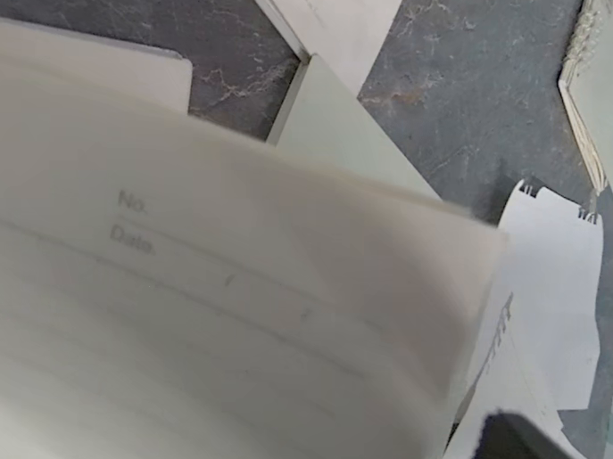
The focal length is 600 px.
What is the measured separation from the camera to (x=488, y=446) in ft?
0.353

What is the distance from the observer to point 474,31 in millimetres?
348

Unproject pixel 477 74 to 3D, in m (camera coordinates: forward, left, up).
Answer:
(0.359, -0.093, 0.085)

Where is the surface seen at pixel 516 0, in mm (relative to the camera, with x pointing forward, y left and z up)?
(383, -123, 133)

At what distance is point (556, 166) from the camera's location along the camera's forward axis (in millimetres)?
476

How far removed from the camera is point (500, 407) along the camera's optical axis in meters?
0.444

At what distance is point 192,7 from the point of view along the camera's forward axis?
0.190m

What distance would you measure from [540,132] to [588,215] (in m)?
0.123

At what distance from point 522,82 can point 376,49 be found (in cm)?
17.1

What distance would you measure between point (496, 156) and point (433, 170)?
0.253 ft

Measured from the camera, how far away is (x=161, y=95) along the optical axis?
186 millimetres

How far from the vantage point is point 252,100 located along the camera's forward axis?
0.222 metres

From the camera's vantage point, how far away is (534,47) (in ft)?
1.368

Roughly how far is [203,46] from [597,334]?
1.673ft

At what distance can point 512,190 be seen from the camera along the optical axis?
0.421 m

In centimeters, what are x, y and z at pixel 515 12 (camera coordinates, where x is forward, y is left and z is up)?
(38.5, -12.3, 12.7)
